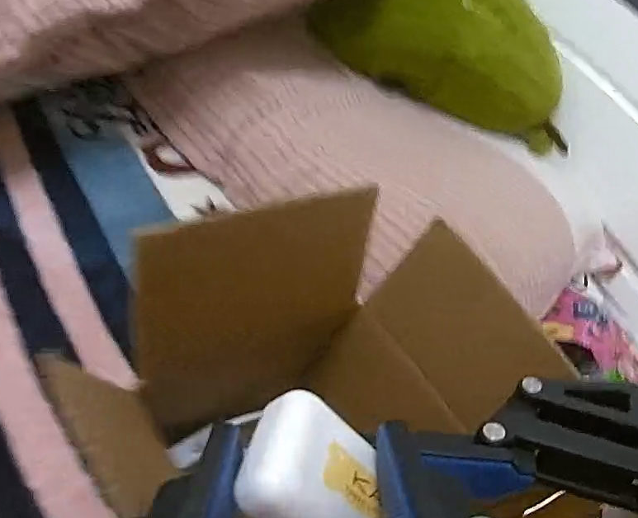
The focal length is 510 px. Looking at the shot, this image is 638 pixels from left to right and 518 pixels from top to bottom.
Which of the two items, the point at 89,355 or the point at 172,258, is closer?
the point at 172,258

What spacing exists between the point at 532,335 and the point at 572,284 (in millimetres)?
422

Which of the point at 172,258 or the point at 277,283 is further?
the point at 277,283

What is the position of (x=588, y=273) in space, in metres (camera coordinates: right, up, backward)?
(0.362, -0.013, -0.612)

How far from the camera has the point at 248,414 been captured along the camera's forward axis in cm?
30.6

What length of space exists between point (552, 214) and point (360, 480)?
470 mm

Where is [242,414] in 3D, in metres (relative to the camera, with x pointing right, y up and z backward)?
(-0.048, -0.096, -0.301)

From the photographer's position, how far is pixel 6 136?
15.80 inches

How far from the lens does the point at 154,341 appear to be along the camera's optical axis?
0.622ft

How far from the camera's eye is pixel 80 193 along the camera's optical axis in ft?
1.296

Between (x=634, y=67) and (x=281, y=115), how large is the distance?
480 mm

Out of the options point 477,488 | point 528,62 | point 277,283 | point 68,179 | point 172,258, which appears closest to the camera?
point 477,488

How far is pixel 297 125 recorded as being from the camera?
1.525 feet

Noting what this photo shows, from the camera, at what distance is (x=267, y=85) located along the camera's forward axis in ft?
1.609

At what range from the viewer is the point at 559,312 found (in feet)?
1.564

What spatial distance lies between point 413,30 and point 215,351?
0.463 m

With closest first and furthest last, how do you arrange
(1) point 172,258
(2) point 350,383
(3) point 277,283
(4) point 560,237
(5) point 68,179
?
(1) point 172,258 < (3) point 277,283 < (2) point 350,383 < (5) point 68,179 < (4) point 560,237

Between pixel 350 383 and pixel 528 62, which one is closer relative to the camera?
pixel 350 383

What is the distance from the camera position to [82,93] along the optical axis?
483 millimetres

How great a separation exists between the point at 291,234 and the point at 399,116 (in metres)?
0.378

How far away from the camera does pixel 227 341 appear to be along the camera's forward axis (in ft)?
0.738

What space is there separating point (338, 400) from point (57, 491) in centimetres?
18.1

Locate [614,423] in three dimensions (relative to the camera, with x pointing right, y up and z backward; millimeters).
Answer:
(93, -49, -132)
